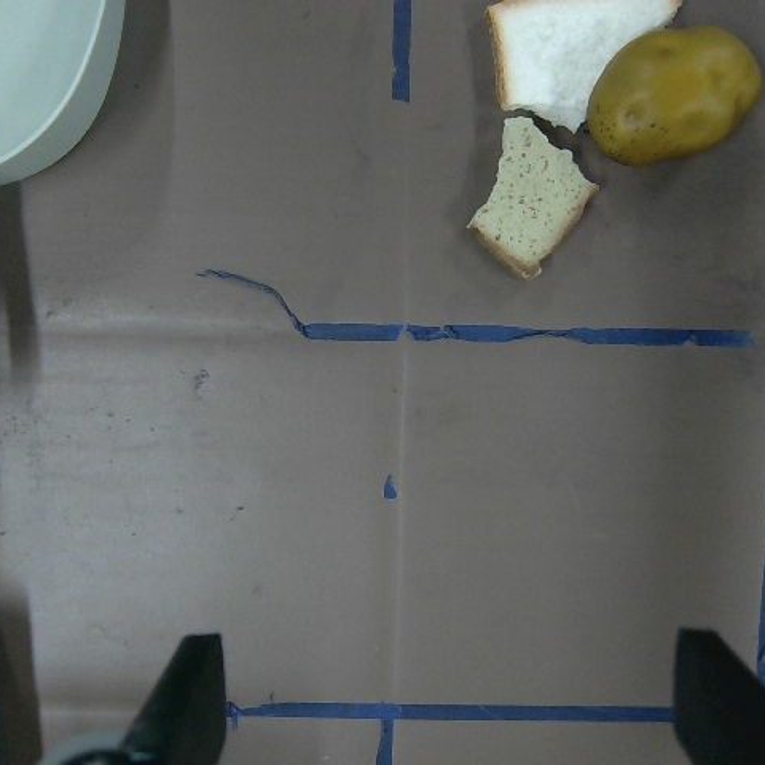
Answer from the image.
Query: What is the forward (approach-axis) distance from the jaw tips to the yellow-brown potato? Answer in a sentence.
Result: Measured along the approach axis, the fingertips are short of the yellow-brown potato by 242 mm.
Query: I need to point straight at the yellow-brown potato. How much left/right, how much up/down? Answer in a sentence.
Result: You point straight at the yellow-brown potato after moving 134 mm to the right and 183 mm up.
